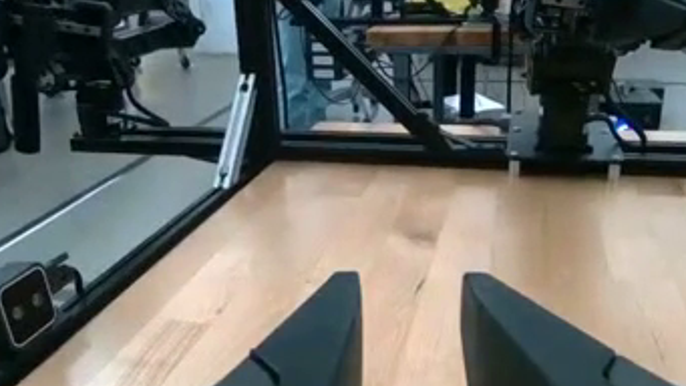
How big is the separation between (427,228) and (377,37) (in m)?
1.49

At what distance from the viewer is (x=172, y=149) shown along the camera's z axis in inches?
34.38

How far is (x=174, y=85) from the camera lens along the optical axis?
5.26m

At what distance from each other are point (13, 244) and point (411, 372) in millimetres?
2625

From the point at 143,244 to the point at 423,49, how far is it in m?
1.52

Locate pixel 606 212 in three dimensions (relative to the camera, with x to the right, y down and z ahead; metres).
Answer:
(0.254, 0.018, 0.623)

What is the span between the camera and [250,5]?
0.77 meters

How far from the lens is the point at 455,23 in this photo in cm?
202.3

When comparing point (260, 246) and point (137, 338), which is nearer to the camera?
point (137, 338)

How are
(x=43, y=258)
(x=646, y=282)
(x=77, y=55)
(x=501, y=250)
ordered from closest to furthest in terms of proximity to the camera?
(x=646, y=282)
(x=501, y=250)
(x=77, y=55)
(x=43, y=258)

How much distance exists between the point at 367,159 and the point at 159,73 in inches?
206.86

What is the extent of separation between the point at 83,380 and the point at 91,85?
0.56 metres

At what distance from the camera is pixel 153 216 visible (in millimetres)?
2906

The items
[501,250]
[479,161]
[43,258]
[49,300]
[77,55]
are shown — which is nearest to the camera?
[49,300]

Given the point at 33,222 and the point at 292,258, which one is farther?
the point at 33,222

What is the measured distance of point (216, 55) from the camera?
623.7cm

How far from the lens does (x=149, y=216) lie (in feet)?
9.54

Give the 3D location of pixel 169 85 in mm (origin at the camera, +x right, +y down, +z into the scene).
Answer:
(-1386, -866, 5270)

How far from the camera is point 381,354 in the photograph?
425 millimetres

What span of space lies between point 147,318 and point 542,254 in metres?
0.32

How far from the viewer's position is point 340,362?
73 mm

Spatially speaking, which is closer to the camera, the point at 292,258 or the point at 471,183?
the point at 292,258

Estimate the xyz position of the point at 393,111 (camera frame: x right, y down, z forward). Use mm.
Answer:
(60, -96, 768)
